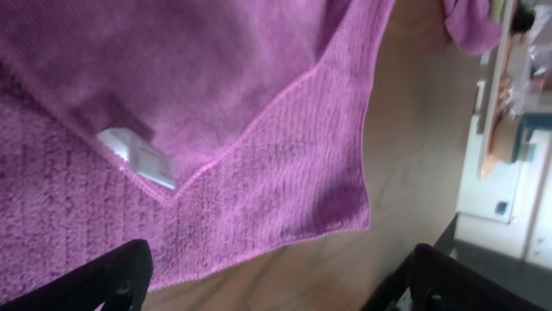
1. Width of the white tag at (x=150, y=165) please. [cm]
1.4cm
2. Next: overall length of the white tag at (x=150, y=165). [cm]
4.3cm
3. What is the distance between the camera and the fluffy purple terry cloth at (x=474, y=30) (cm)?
45.5cm
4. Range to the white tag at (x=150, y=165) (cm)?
13.6cm
